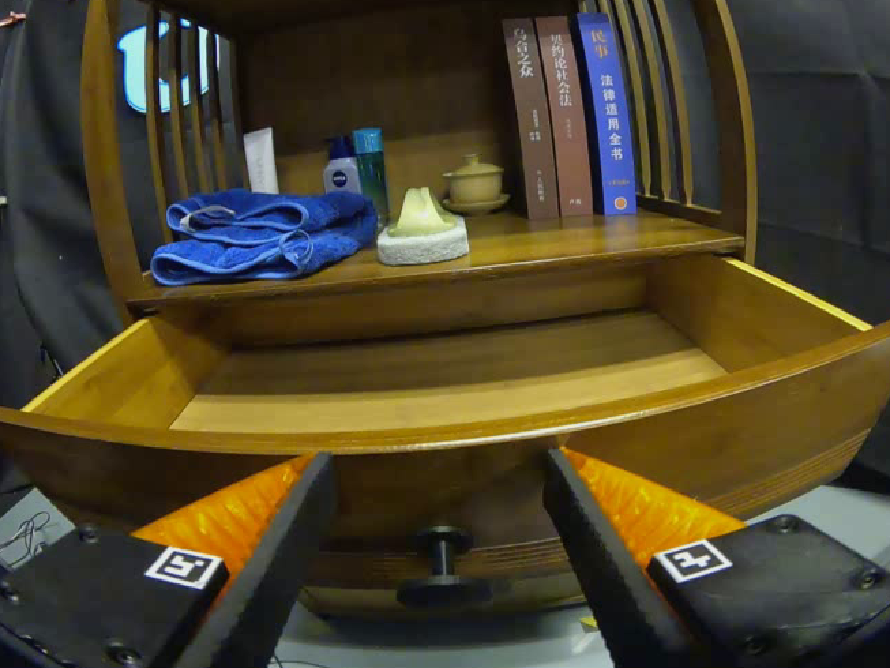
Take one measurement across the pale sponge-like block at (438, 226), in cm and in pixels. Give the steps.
Physical size ≈ 5.9 cm
Edge pixels: (390, 226), (465, 226)
Apparent size = 465 − 390 = 75 px
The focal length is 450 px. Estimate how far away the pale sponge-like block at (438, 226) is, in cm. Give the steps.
Distance from the camera = focal length × physical size ÷ apparent size = 450 × 5.9 ÷ 75 = 35.4 cm
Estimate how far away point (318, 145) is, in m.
0.605
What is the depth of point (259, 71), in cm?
56.8
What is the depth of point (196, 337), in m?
0.385
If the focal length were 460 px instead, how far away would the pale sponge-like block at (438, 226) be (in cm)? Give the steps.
Distance from the camera = focal length × physical size ÷ apparent size = 460 × 5.9 ÷ 75 = 36.2 cm
